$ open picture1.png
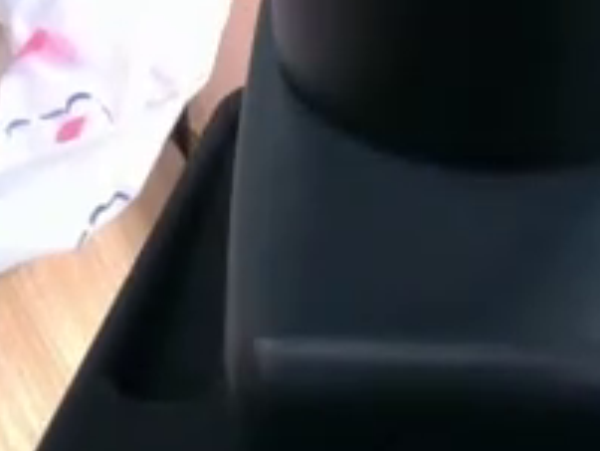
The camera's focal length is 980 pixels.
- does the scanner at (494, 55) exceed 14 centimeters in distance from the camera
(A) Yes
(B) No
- B
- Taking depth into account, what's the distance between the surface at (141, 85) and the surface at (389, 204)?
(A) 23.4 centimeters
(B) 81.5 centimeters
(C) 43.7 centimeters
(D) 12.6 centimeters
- A
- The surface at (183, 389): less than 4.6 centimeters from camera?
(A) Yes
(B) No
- B
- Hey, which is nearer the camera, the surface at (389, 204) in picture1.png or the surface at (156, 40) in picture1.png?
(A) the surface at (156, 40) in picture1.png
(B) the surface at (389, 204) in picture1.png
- B
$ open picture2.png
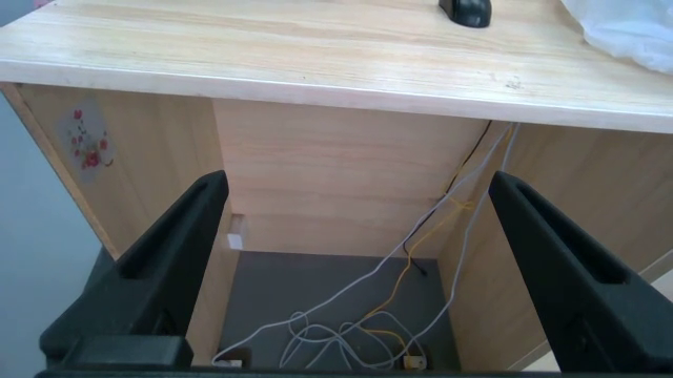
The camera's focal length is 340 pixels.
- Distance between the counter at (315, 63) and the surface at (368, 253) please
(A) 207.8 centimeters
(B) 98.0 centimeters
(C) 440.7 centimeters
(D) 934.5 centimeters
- B
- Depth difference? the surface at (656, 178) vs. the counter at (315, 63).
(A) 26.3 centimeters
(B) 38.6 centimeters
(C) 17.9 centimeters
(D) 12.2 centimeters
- C
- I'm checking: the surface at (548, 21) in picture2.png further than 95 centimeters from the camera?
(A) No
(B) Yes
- A
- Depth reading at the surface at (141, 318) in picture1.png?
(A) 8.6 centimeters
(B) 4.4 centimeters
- A
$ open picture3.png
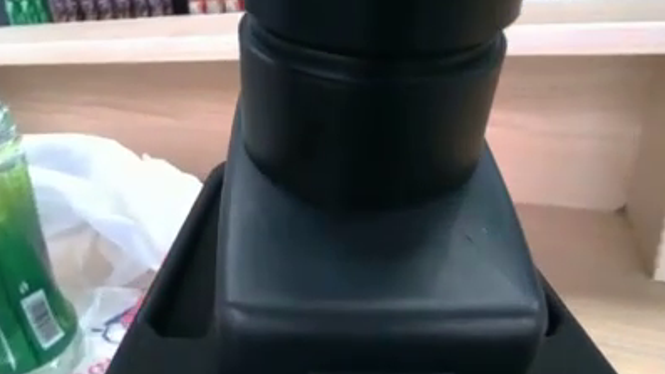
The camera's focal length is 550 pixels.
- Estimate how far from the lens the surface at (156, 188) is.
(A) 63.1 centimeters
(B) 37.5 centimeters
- B
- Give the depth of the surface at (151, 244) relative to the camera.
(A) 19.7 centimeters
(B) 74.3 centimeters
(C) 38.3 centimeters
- C
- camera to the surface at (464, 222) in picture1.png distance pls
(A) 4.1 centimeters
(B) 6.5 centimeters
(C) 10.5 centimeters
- B
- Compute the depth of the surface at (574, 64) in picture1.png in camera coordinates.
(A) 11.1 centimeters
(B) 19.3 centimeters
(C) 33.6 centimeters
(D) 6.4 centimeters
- D
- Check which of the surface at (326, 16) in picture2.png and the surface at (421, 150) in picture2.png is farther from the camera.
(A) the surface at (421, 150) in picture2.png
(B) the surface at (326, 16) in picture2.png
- A
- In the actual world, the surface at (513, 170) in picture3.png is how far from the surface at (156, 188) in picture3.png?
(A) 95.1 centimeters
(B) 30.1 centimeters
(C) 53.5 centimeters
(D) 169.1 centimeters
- B
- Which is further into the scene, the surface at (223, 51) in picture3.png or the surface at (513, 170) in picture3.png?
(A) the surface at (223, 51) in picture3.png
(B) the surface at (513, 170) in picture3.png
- B
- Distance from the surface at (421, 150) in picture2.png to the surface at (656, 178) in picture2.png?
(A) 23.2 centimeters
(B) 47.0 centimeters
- B
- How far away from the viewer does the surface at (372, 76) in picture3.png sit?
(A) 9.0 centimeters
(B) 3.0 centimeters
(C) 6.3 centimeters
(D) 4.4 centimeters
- C
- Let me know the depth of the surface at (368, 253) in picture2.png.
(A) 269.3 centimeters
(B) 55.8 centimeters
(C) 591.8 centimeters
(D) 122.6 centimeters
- D
